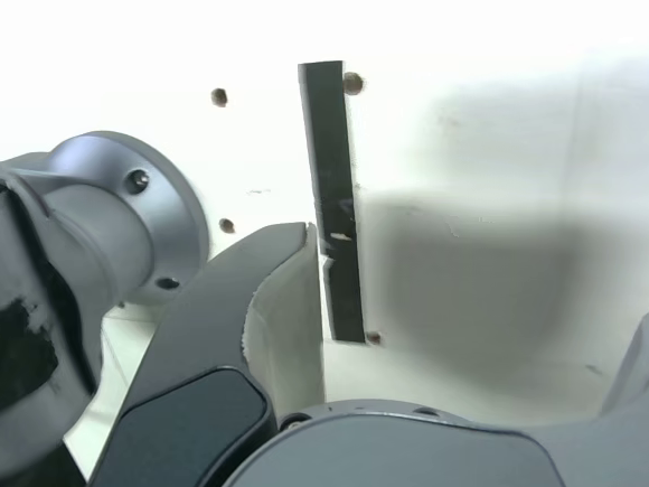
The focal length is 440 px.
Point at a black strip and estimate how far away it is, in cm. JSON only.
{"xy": [330, 203], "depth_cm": 21.7}
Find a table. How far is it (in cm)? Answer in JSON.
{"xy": [496, 66], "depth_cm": 16.8}
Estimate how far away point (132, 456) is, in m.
0.062
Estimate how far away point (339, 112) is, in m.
0.194
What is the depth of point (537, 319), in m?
0.216
